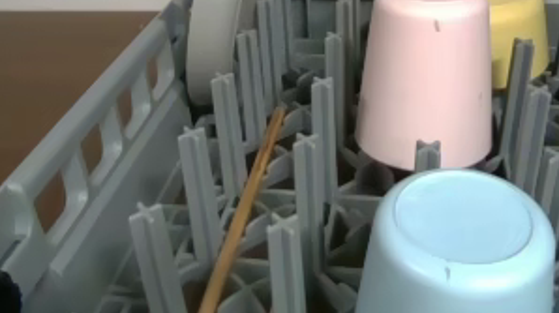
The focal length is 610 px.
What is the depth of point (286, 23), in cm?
49.0
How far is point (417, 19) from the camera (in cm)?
28.9
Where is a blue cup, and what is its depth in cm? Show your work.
Location: (451, 291)
Endpoints: (360, 292), (552, 304)
Size in pixels = √((552 - 360)² + (304 - 292)²) = 192 px
Real size ≈ 6.1 cm
Depth = focal length × real size / size in pixels = 610 × 6.1 / 192 = 19.4 cm
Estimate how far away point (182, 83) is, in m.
0.393
